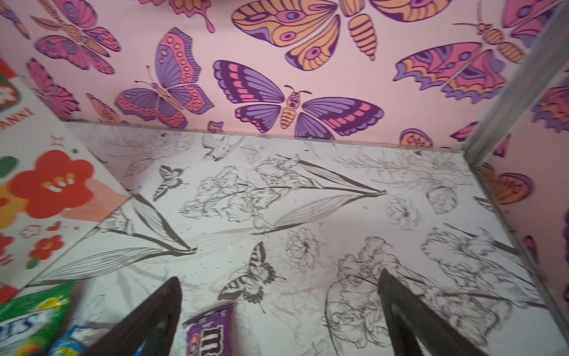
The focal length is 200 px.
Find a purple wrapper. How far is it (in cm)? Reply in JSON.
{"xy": [209, 333], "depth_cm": 22.2}
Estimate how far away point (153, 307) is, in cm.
7.5
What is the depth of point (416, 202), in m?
0.345
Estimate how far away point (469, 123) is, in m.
0.411
